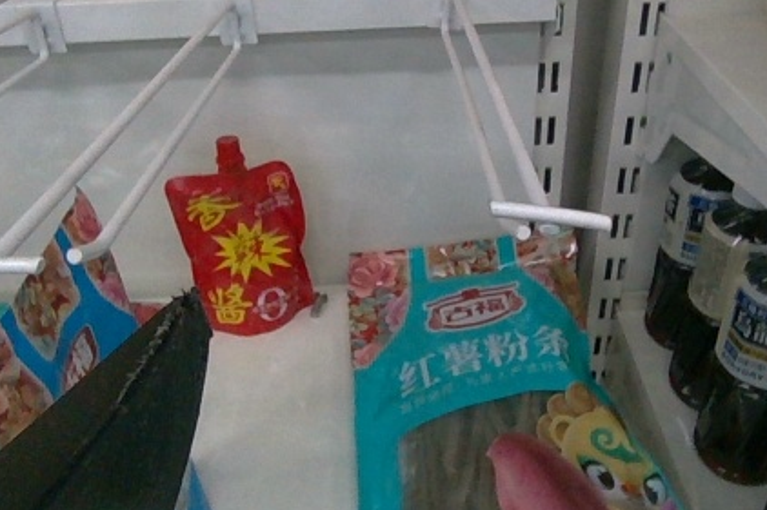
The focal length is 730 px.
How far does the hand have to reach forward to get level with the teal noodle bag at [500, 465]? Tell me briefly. 8.0 inches forward.
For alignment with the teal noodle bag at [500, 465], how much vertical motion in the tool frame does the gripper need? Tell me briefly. 11.9 inches down relative to the gripper axis.
